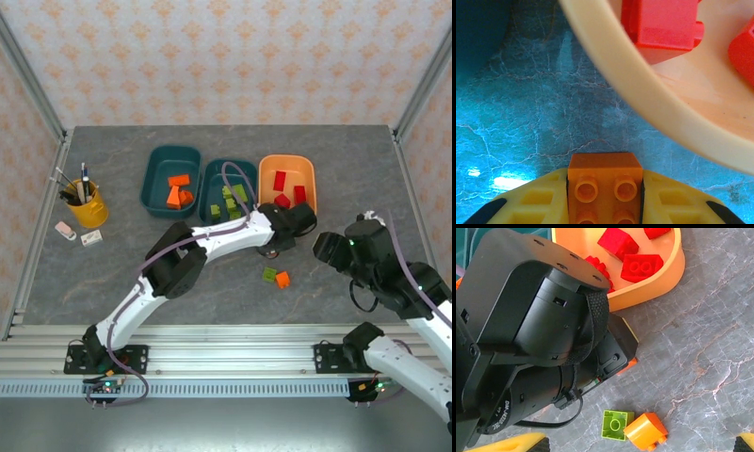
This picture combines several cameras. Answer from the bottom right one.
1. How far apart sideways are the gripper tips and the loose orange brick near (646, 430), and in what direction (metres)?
Right 0.007 m
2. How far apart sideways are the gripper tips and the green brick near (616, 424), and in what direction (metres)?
Left 0.028 m
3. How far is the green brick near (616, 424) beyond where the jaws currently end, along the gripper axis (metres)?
0.179 m
